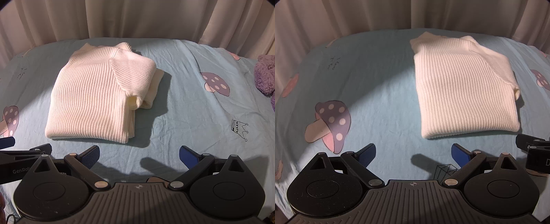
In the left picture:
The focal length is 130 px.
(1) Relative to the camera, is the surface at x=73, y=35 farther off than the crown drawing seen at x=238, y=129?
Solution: yes
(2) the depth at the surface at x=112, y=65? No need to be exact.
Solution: approximately 24 cm
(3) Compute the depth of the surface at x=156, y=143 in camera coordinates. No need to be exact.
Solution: approximately 21 cm
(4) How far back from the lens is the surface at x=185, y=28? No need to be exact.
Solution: approximately 43 cm
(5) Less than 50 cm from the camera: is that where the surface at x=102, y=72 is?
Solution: yes
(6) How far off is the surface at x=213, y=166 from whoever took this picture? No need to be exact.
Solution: approximately 8 cm
